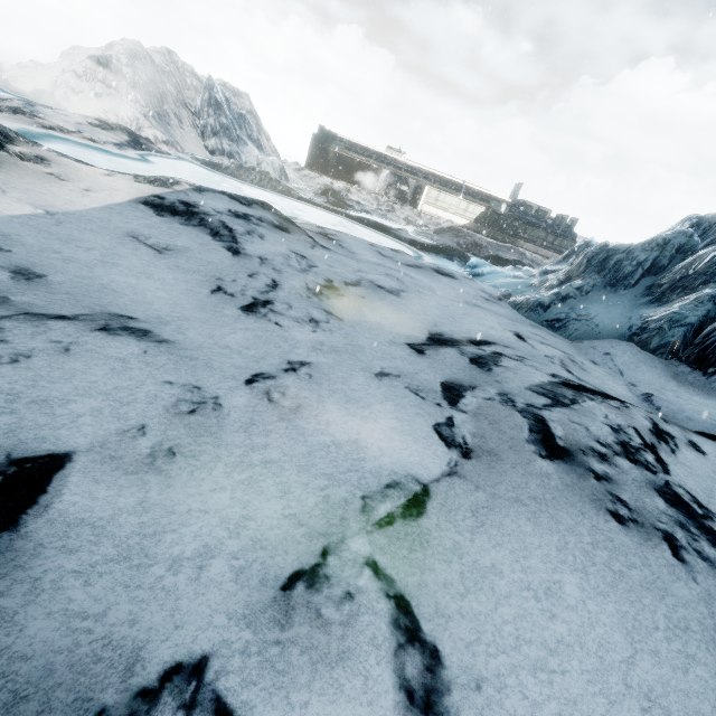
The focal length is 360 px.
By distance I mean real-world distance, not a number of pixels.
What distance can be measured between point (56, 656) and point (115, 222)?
713cm

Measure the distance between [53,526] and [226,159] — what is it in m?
30.8

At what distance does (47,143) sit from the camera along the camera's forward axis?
41.7 feet

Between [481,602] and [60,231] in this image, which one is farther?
[60,231]

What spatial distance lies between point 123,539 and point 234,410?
1337 mm

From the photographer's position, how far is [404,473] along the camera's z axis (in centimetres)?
312

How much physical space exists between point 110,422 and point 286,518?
4.69 ft

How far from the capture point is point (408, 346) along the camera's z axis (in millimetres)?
6031

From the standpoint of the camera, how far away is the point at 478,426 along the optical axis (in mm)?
4113

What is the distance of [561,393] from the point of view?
5.34 metres

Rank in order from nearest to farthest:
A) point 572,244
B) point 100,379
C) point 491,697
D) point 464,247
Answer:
point 491,697
point 100,379
point 464,247
point 572,244

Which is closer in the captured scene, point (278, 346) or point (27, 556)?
point (27, 556)

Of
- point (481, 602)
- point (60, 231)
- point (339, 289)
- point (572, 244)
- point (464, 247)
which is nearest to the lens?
point (481, 602)

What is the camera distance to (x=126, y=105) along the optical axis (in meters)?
21.5

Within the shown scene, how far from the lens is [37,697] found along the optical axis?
1294mm

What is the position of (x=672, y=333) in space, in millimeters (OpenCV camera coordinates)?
(8378, -640, 9523)

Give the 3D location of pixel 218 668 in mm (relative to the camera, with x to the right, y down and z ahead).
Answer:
(-608, 1356, 1563)

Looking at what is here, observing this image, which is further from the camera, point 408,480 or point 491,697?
point 408,480

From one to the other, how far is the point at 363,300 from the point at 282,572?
6151mm

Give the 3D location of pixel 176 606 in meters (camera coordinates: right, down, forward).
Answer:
(-0.87, 1.20, 1.72)

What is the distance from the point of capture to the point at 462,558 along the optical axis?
259 centimetres

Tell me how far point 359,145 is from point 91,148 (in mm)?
34042

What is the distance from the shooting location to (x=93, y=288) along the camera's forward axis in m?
4.48
